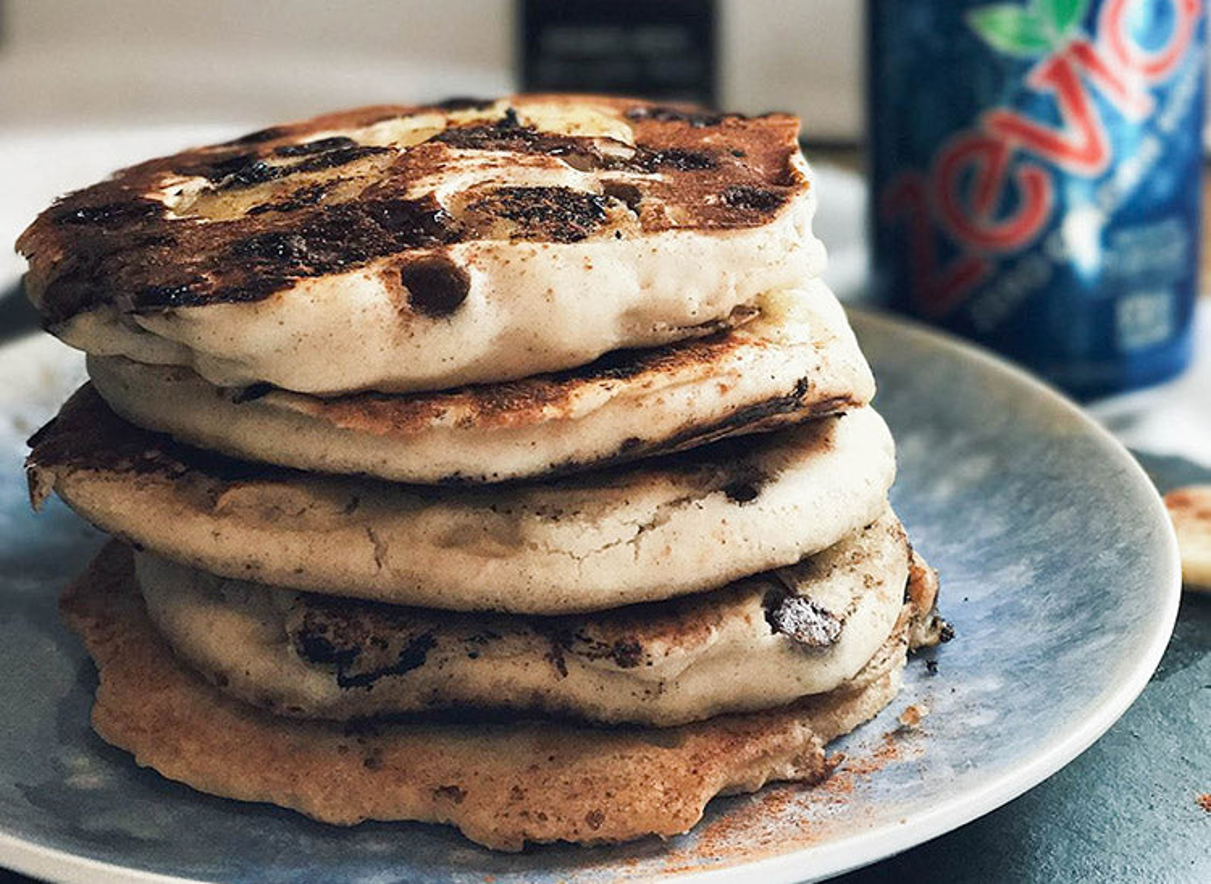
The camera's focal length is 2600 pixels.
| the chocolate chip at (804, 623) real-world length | 1.1 centimetres |
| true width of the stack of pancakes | 13.1 centimetres |
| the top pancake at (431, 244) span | 11.2 centimetres |
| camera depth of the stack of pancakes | 35.9 centimetres |
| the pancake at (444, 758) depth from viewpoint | 37.2 centimetres |
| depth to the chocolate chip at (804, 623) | 37.7 centimetres |
